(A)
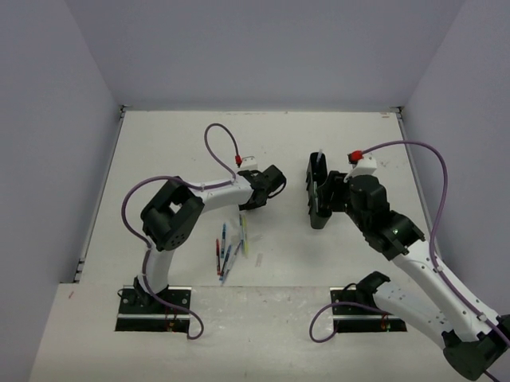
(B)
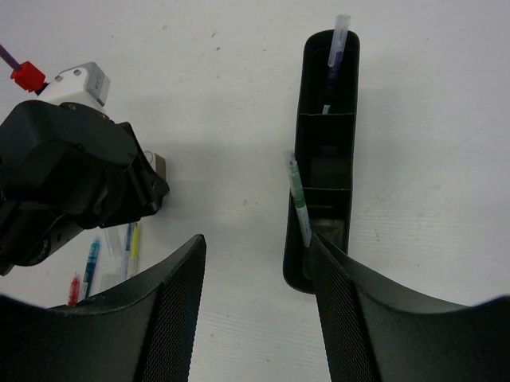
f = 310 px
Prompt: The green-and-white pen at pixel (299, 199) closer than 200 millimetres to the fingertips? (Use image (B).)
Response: Yes

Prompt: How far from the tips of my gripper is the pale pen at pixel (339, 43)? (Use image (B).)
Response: The gap is 224 millimetres.

